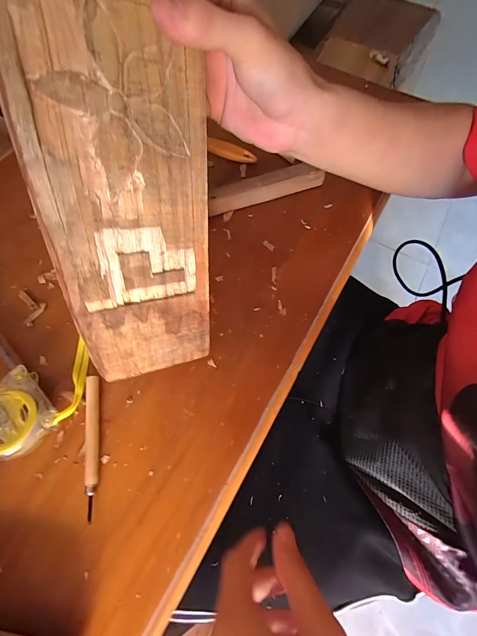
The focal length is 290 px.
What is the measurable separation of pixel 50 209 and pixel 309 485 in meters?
0.38

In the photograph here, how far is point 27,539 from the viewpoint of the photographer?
25.4 centimetres

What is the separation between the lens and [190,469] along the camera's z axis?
0.28 meters

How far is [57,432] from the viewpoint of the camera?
0.925 ft

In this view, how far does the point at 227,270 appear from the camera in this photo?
0.35 m

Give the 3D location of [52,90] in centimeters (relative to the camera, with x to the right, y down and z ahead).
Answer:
(-10.3, -12.6, 16.1)

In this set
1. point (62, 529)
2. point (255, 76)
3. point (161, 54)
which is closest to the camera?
point (161, 54)

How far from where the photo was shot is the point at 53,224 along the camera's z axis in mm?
189

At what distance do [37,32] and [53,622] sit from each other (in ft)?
1.31

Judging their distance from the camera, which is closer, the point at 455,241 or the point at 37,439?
the point at 37,439

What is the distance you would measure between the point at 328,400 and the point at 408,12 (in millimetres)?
1413

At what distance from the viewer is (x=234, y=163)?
1.360ft

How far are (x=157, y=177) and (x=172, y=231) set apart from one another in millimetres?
39

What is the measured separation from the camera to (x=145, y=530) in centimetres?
25.8

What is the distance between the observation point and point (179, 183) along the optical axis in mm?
212

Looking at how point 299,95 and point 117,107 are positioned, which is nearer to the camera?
point 117,107

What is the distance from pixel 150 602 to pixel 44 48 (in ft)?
1.27

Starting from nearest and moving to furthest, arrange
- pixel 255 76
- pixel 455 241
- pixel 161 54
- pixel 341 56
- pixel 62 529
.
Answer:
1. pixel 161 54
2. pixel 255 76
3. pixel 62 529
4. pixel 341 56
5. pixel 455 241

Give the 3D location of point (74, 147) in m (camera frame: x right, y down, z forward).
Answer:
(-0.101, -0.105, 0.178)

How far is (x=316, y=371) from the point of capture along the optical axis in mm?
409

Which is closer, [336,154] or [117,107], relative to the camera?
[117,107]

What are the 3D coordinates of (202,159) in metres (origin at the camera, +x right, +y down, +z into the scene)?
(-0.026, -0.116, 0.211)

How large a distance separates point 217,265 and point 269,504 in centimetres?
30.3
